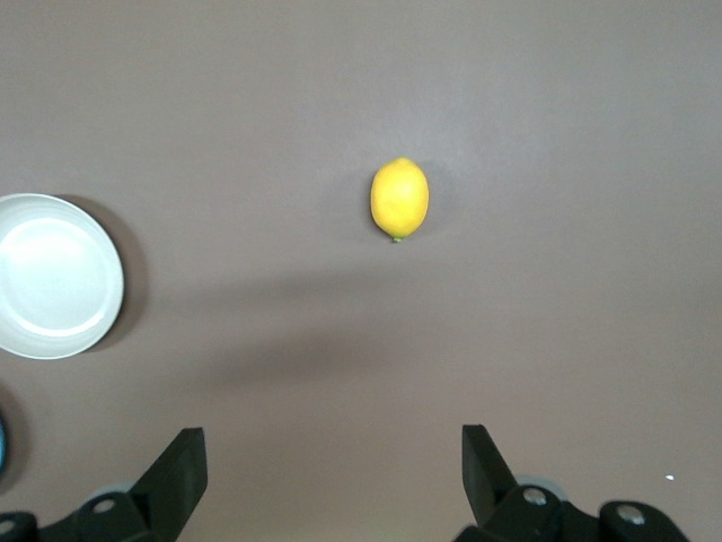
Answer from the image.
**The lemon: how wide?
A: 4.3 cm
B: 7.1 cm**
B

**Can you tell how far the lemon is from the camera?
A: 90.1 cm
B: 45.8 cm
C: 23.3 cm**
B

**What's the depth of the plate at (61,270) in this frame?
A: 52.6 cm
B: 99.6 cm**
A

